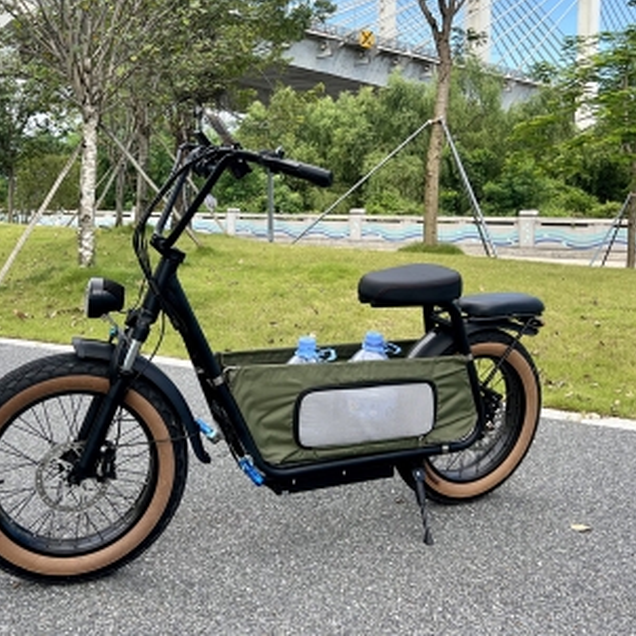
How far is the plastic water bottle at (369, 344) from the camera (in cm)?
269.9
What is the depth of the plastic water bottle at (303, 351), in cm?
259.8
